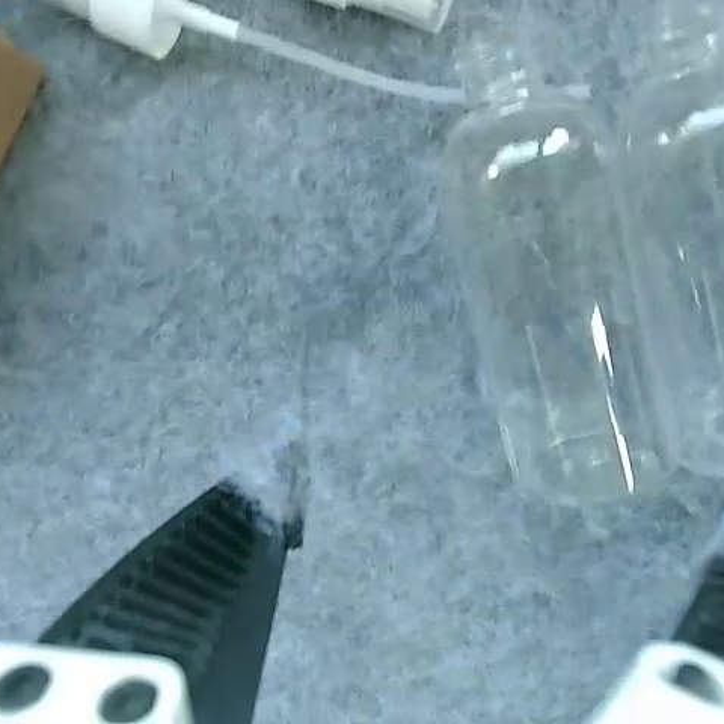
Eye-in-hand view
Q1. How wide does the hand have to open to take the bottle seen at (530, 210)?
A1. 4.3 centimeters, roughly.

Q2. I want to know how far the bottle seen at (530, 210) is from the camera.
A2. 18.4 centimeters.

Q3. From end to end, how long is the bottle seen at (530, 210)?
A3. It's 13.0 centimeters long.

